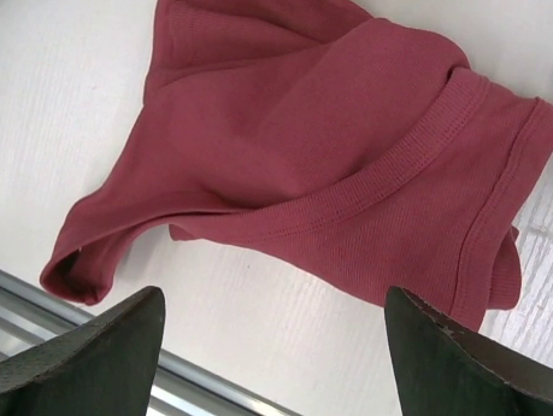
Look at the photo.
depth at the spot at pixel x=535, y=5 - 0.260 m.
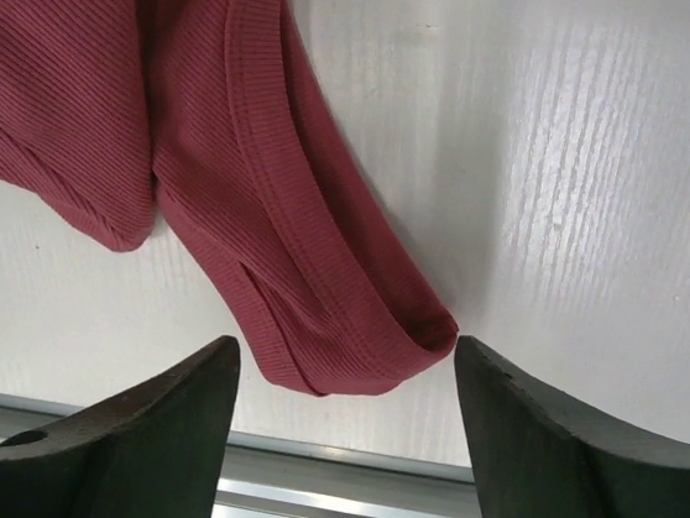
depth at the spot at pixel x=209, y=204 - 0.157 m.
